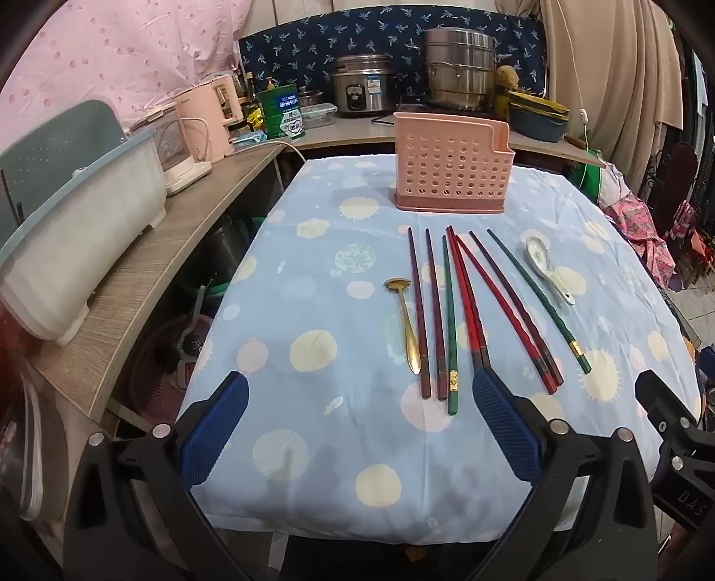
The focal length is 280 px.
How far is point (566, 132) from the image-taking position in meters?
0.840

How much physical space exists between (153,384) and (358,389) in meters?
0.592

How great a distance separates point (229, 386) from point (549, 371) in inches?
10.25

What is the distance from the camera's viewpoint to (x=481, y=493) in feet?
0.486

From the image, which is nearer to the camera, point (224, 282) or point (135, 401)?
point (135, 401)

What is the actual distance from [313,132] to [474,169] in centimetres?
64.9

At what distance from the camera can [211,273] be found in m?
0.596

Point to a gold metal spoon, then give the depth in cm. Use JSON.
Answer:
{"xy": [405, 322], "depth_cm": 26.4}

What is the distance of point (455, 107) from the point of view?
2.484ft

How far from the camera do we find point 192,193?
0.482 meters

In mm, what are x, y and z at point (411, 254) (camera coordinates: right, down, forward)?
(65, -44, 333)

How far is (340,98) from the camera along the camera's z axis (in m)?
0.845

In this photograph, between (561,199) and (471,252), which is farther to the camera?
(561,199)

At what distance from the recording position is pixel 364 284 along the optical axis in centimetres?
30.6

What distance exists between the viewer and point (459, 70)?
638 mm

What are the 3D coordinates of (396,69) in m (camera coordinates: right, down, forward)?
(0.173, -0.996, 0.942)

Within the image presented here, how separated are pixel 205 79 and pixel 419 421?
1.329 meters

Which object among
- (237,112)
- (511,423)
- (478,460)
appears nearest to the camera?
(511,423)
